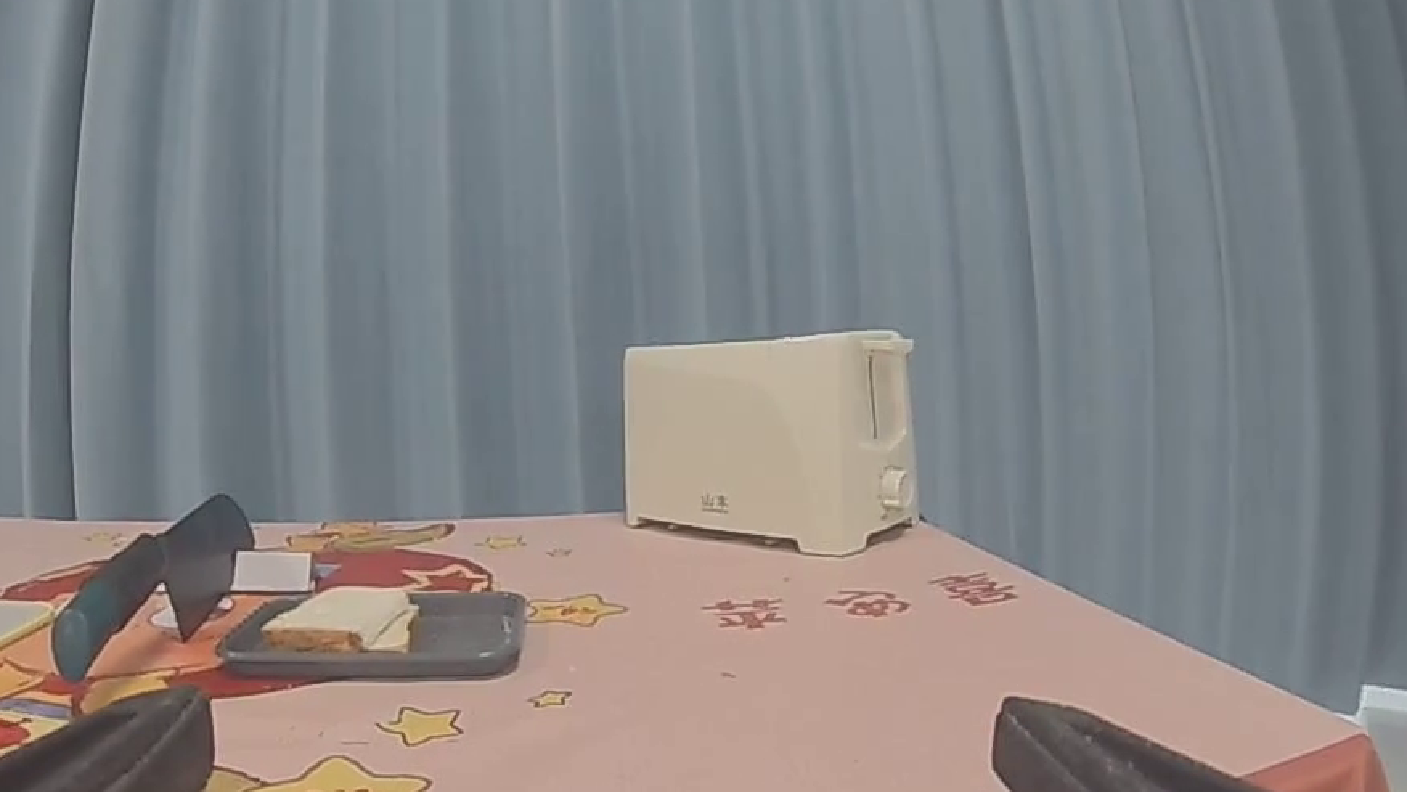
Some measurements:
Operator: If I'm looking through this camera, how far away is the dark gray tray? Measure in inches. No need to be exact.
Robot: 17
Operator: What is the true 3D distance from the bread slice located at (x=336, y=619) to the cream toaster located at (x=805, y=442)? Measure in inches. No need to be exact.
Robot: 14
